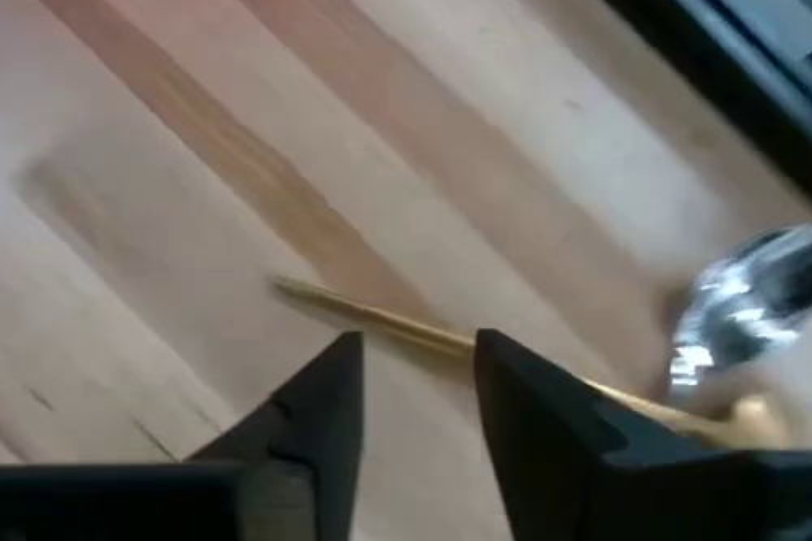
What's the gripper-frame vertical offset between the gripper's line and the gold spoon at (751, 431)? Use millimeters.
58 down
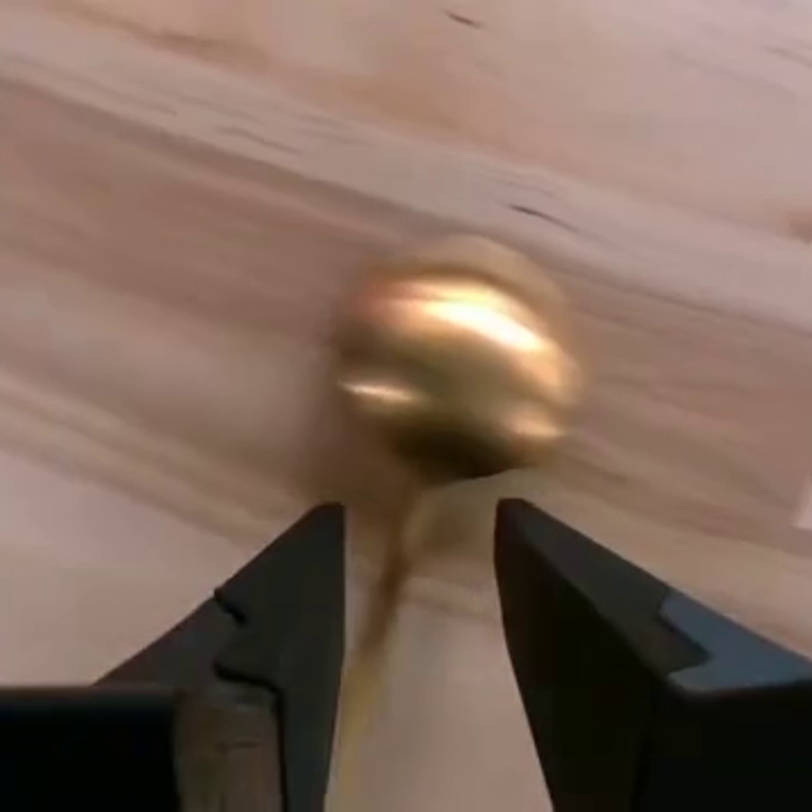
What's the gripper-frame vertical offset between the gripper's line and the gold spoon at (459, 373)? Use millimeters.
20 up
